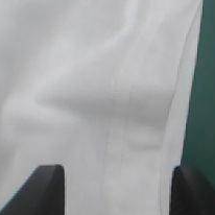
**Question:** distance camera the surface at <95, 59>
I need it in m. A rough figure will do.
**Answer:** 0.21 meters

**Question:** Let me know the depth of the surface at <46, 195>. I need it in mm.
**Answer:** 102 millimeters

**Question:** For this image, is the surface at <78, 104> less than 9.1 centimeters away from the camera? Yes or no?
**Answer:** no

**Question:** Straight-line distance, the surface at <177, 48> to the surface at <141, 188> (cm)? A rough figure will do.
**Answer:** 6 centimeters

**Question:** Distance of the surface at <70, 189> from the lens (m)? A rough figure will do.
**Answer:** 0.21 meters

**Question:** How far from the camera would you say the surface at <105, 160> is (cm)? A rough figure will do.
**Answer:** 21 centimeters

